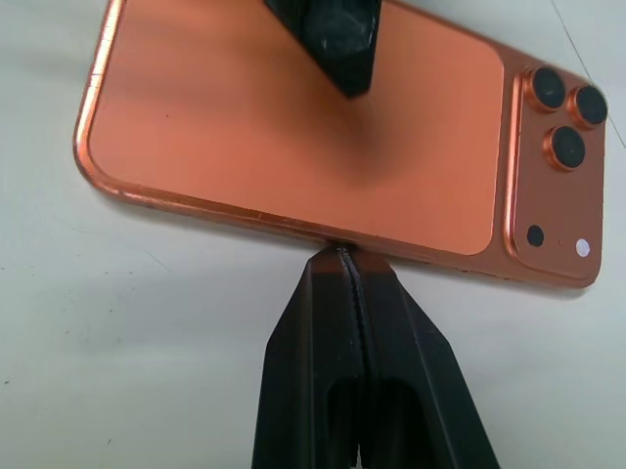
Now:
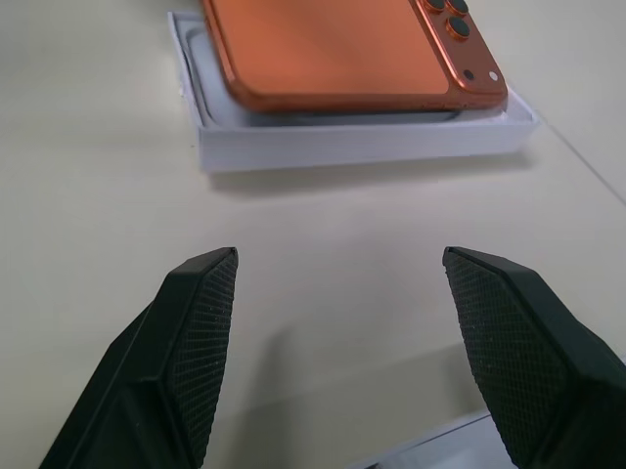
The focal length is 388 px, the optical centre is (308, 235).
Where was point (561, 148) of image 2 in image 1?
out of view
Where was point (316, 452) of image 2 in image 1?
out of view
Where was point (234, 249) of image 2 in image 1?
on the gripper
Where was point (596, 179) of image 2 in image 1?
out of view
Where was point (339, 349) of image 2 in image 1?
out of view
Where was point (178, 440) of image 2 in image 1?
on the gripper
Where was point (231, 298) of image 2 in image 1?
on the gripper
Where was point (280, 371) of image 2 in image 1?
out of view
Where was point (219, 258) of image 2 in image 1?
on the gripper
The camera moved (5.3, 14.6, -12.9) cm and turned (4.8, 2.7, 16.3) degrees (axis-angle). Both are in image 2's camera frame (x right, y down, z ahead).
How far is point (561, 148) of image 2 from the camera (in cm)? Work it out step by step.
In image 1: out of view, so can't triangulate
Estimated depth ≈ 24.4 cm
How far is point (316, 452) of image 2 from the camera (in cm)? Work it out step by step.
In image 1: out of view, so can't triangulate
Estimated depth ≈ 11.3 cm
